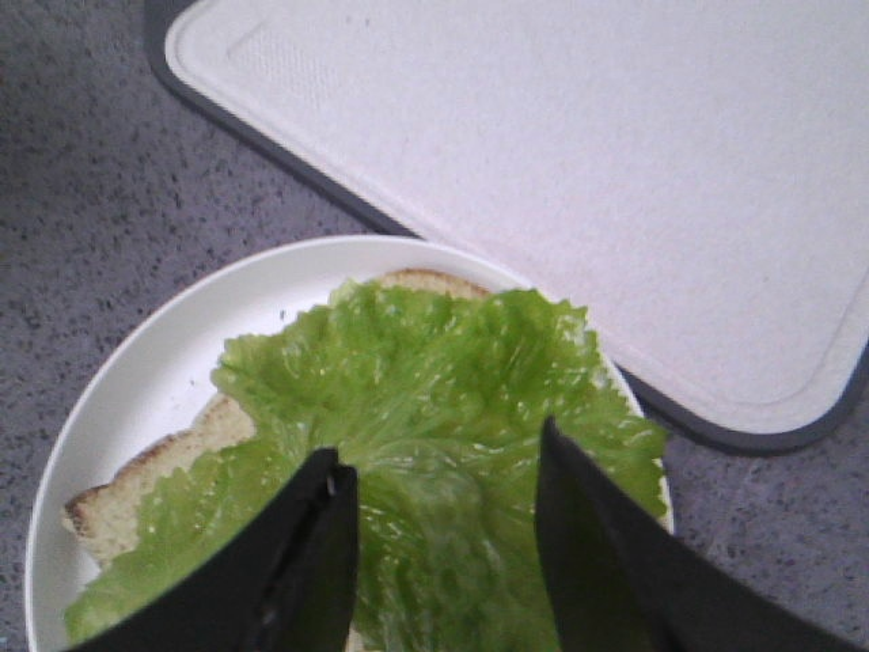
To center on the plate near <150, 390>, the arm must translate left.
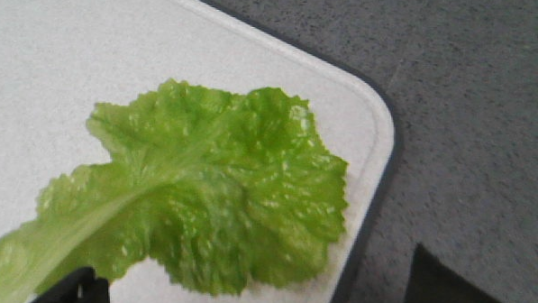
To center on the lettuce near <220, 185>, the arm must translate left.
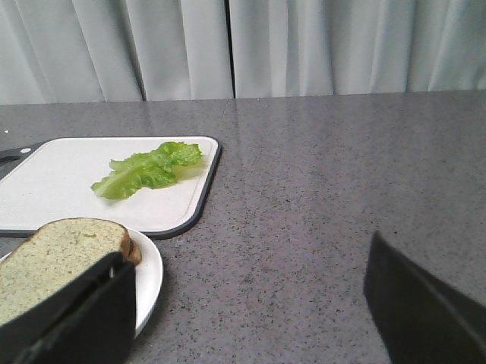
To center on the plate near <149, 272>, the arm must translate left.
